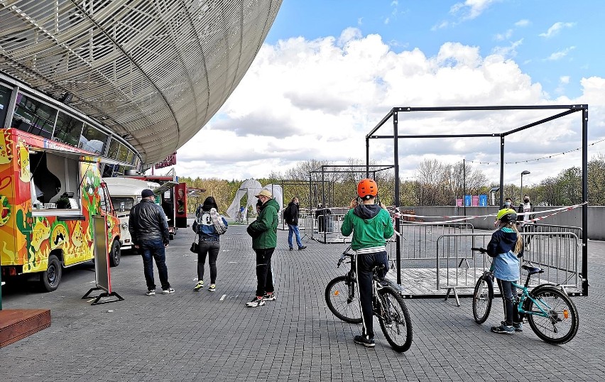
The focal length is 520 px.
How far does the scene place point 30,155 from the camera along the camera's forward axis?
9.88 metres

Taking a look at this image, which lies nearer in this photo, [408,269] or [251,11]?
[408,269]

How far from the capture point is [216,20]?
17672mm

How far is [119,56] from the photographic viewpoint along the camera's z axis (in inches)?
597

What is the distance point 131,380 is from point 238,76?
2978cm

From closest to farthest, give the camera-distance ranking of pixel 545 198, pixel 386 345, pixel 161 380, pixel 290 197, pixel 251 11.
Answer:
pixel 161 380 < pixel 386 345 < pixel 251 11 < pixel 545 198 < pixel 290 197

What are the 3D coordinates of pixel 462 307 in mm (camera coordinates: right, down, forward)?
(2439, 1779, 7902)

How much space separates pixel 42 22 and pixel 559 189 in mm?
30612

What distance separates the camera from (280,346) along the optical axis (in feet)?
19.3

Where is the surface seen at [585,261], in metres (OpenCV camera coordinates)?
(4.62, 1.15, 8.46)

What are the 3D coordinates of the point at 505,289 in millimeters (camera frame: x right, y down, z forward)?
(2491, 1209, 6375)

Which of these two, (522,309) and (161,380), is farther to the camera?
(522,309)

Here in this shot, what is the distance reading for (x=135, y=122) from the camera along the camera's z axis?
2372 cm

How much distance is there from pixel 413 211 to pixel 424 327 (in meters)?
29.9

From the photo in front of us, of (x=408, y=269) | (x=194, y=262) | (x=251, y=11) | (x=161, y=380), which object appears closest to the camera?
(x=161, y=380)

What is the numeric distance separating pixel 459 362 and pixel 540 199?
3739 centimetres

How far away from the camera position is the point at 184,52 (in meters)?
18.1

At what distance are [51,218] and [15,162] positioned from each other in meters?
1.51

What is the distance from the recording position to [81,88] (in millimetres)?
16359

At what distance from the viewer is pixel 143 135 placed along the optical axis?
90.9 ft

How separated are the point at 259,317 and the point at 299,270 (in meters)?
5.02

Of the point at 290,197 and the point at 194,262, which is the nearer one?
the point at 194,262

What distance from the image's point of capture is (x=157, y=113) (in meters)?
23.8
